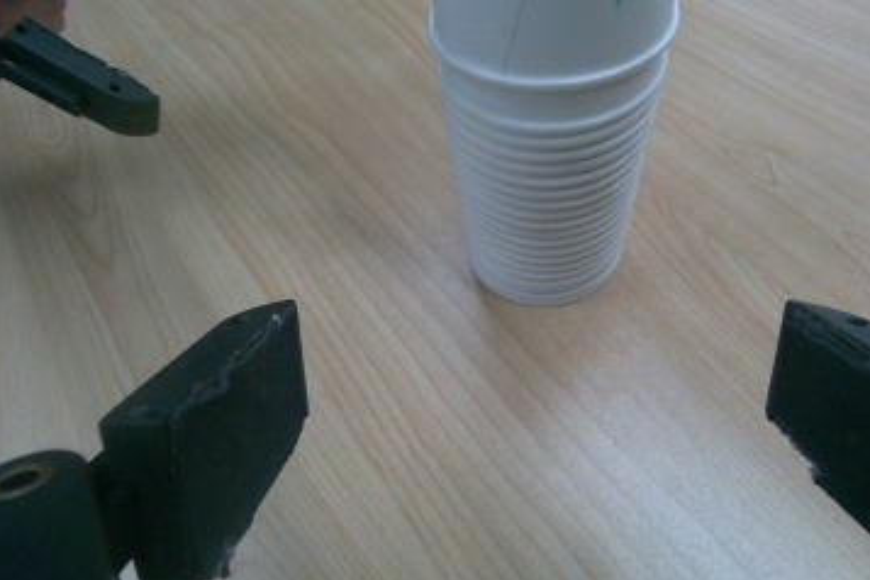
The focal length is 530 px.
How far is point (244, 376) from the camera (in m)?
0.07
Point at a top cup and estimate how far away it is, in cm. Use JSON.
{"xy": [534, 42], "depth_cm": 13.4}
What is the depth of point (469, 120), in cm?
16.4
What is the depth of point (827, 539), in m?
0.18
